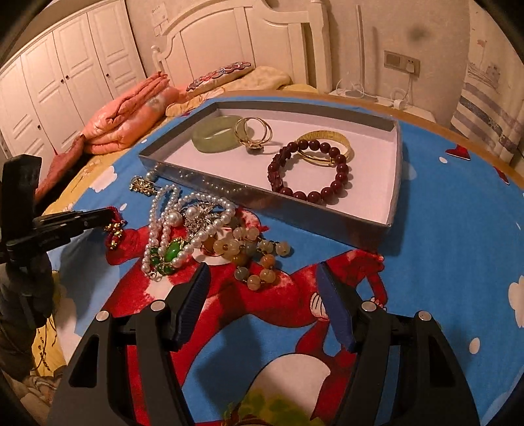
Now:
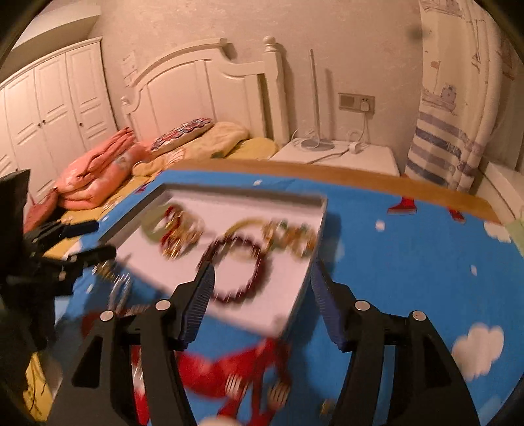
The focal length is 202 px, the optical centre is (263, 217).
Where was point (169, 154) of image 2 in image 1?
[207, 93]
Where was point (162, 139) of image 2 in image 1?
[200, 80]
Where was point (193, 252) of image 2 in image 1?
[260, 156]
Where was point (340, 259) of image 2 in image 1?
[414, 178]
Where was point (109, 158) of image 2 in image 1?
[141, 100]
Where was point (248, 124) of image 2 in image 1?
[290, 71]
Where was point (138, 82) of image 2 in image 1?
[170, 30]
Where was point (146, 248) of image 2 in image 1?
[199, 155]
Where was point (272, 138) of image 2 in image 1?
[314, 86]
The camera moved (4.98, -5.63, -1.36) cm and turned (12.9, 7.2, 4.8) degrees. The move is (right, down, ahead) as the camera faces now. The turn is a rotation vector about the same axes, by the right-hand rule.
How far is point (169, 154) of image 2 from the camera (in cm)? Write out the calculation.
Match in image 1: (207, 93)
Lens distortion: too large to triangulate
Estimated depth ~ 88.0 cm
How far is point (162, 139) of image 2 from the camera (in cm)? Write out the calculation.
Match in image 1: (200, 80)
Lens distortion: too large to triangulate
Estimated depth ~ 89.1 cm
